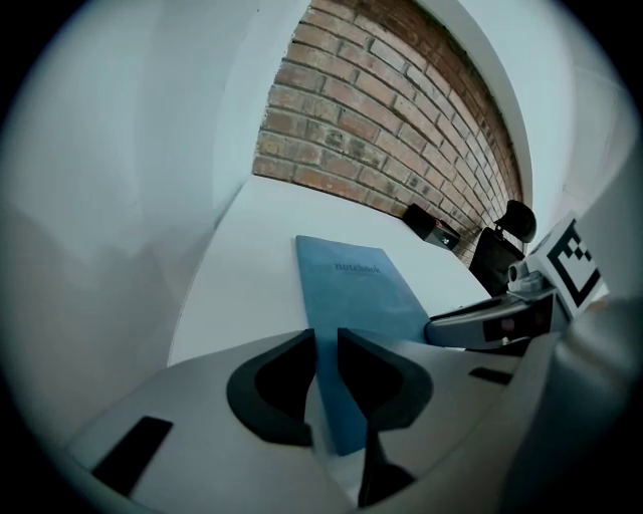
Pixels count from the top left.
What is the distance between the camera and pixel column 447, row 261 in metres?
Answer: The depth is 0.414 m.
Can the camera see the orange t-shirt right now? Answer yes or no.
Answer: no
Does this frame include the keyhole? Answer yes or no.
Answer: no
